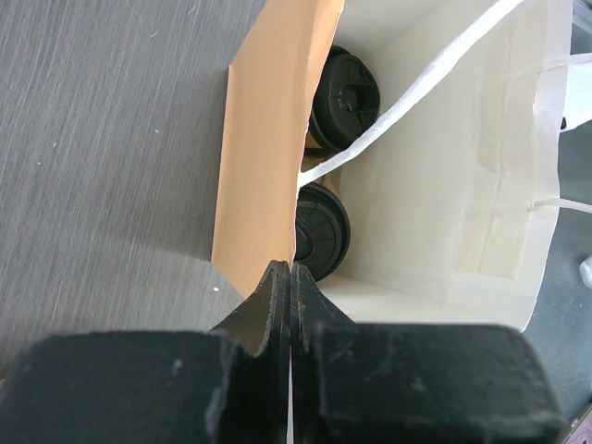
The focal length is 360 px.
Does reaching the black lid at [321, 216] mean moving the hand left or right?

Right.

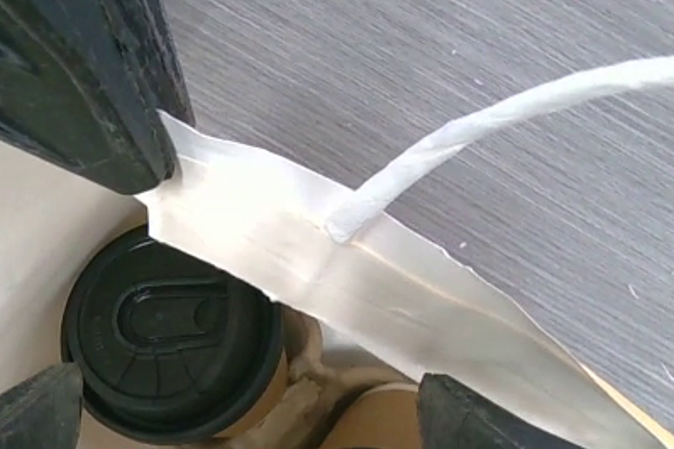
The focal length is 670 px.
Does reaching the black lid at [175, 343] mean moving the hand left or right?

Left.

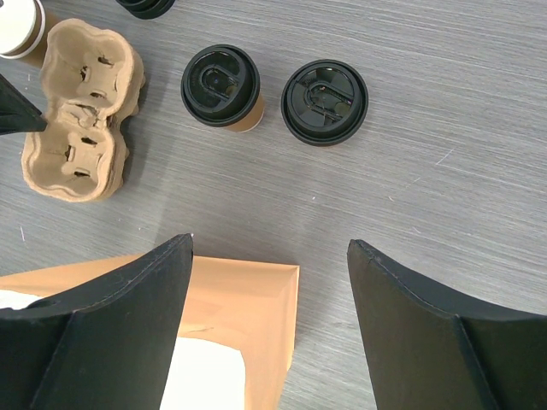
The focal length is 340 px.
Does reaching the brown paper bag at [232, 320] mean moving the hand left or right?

Left.

